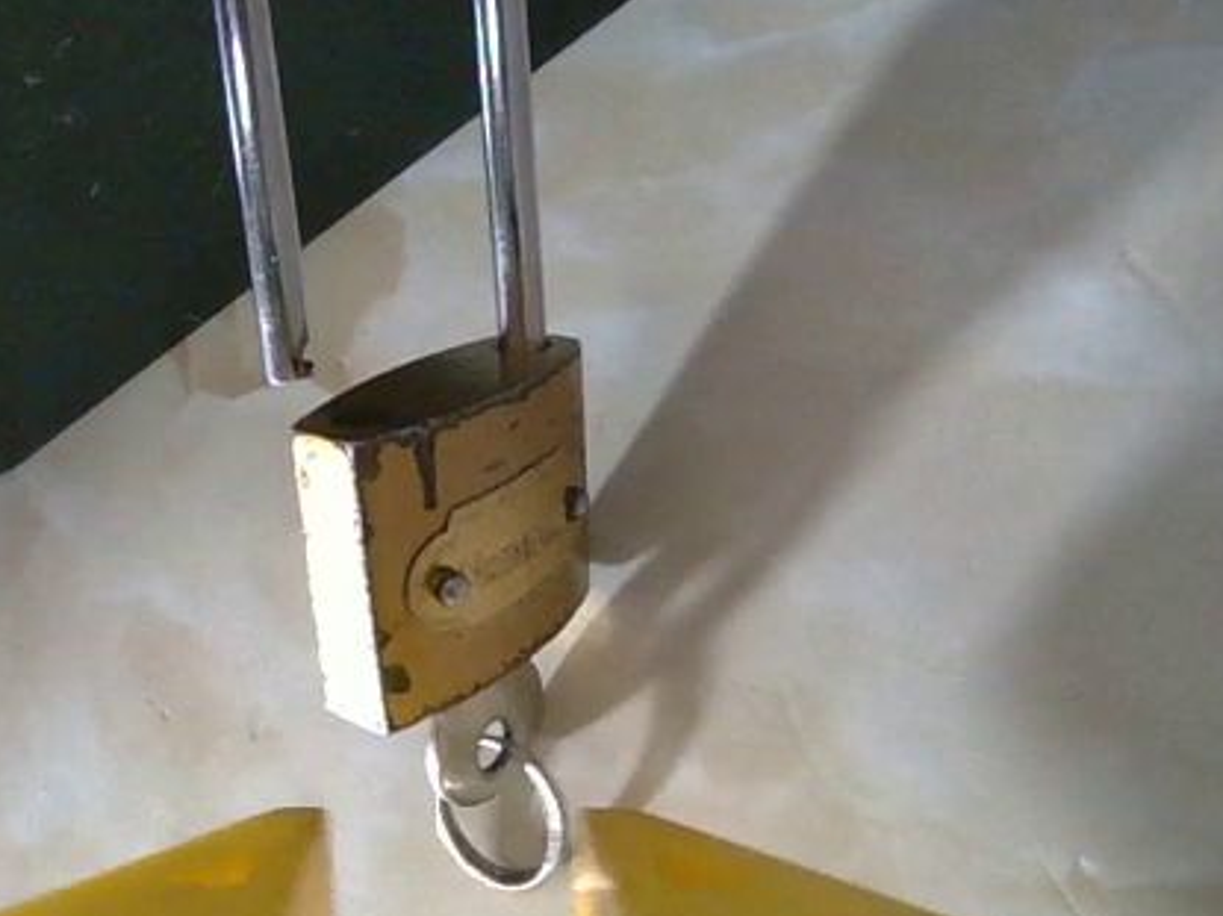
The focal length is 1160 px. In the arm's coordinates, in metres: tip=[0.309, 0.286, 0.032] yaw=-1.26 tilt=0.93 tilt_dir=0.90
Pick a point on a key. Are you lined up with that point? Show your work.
Key: pixel (487, 779)
Going straight down, the gripper lands at: (588, 852)
Offset right in the picture ≈ -0.009 m
Offset up in the picture ≈ 0.007 m
Picture right, in the arm's axes = (cos(yaw), sin(yaw)) = (cos(-1.26), sin(-1.26)) = (0.306, -0.952)
Picture up, in the arm's axes = (-sin(yaw), cos(yaw)) = (0.952, 0.306)
Move = offset right × picture right + offset up × picture up = -0.009 × (0.306, -0.952) + 0.007 × (0.952, 0.306) = (0.004, 0.011) m
Goal = tip + move = (0.309, 0.286) + (0.004, 0.011) = (0.313, 0.297) m
Distance to move = √(0.004² + 0.011²) = 0.012 m
Lined up (within 0.02 m)? 0.012 < 0.02, so yes
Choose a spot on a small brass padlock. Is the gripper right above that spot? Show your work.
Small brass padlock: pixel (443, 552)
Going straight down, the gripper lands at: (588, 852)
Offset right in the picture ≈ 0.004 m
Offset up in the picture ≈ 0.025 m
Picture right, in the arm's axes = (cos(yaw), sin(yaw)) = (cos(-1.26), sin(-1.26)) = (0.306, -0.952)
Picture up, in the arm's axes = (-sin(yaw), cos(yaw)) = (0.952, 0.306)
Move = offset right × picture right + offset up × picture up = 0.004 × (0.306, -0.952) + 0.025 × (0.952, 0.306) = (0.025, 0.004) m
Goal = tip + move = (0.309, 0.286) + (0.025, 0.004) = (0.334, 0.290) m
Distance to move = √(0.025² + 0.004²) = 0.025 m
Lined up (within 0.02 m)? 0.025 ≥ 0.02, so no
